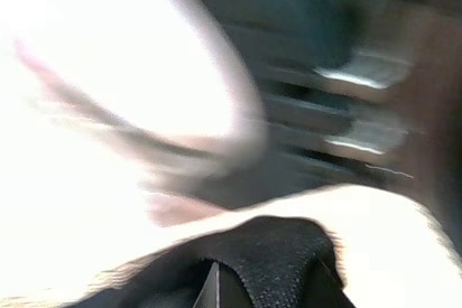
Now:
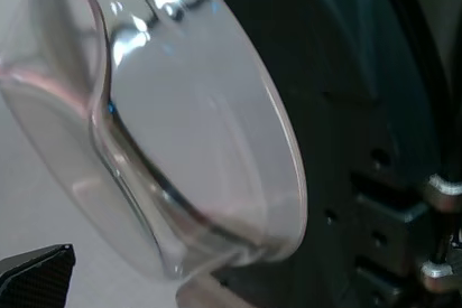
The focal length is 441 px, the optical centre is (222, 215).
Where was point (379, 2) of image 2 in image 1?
out of view
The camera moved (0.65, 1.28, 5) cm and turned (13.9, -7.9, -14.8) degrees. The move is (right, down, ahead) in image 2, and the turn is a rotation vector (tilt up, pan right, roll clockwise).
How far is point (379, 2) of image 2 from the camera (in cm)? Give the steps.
Same point in image 1: out of view, so can't triangulate
Estimated depth: about 17.0 cm
